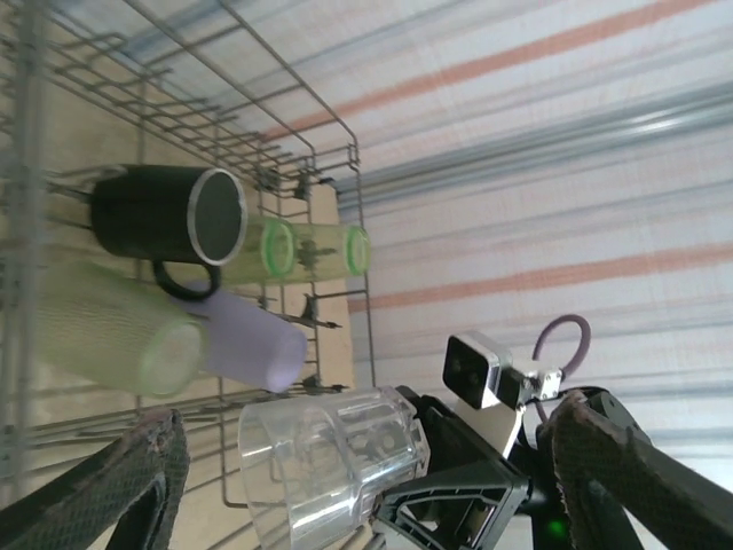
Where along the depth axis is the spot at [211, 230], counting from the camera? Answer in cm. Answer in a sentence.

The spot at [211, 230] lies at roughly 36.0 centimeters from the camera.

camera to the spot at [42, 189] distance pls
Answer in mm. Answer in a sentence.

The spot at [42, 189] sits 342 millimeters from the camera.

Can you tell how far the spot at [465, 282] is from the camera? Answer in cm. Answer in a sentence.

Seen from the camera, the spot at [465, 282] lies at a depth of 90.6 centimeters.

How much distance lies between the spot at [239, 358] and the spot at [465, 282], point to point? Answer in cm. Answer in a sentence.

The segment joining the spot at [239, 358] and the spot at [465, 282] has a length of 61.0 centimeters.

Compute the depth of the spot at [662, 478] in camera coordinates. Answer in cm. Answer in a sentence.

Relative to the camera, the spot at [662, 478] sits at a depth of 6.6 centimeters.

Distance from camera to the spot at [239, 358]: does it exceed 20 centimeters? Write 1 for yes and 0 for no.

1

